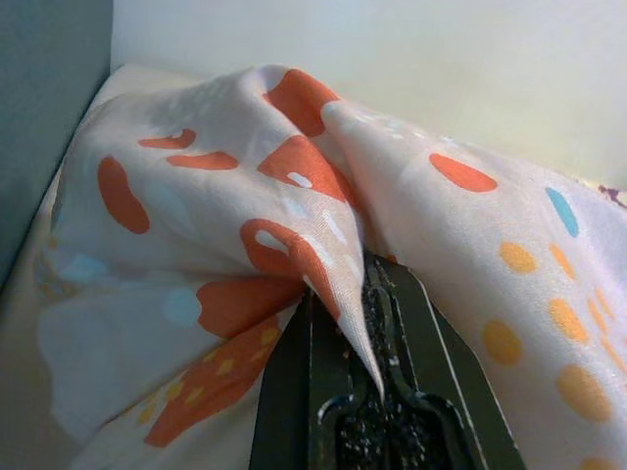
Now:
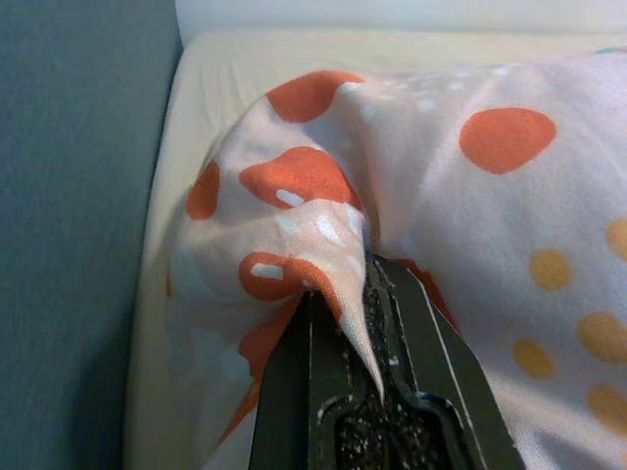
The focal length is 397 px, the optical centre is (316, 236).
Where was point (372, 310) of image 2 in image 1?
on the gripper
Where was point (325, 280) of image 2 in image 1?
moved
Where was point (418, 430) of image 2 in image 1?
on the gripper
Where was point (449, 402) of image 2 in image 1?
on the gripper
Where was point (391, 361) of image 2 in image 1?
on the gripper
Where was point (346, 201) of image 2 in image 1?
moved
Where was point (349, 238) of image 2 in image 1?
moved
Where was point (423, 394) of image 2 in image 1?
on the gripper
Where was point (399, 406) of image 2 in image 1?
on the gripper
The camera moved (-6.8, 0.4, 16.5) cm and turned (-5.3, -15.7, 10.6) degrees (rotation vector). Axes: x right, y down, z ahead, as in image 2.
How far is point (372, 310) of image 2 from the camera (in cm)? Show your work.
Same point in image 1: it moves with the camera, so can't triangulate
Estimated depth ≈ 7.3 cm
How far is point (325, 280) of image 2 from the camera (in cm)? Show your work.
Same point in image 1: it moved, so can't triangulate
Estimated depth ≈ 7.0 cm
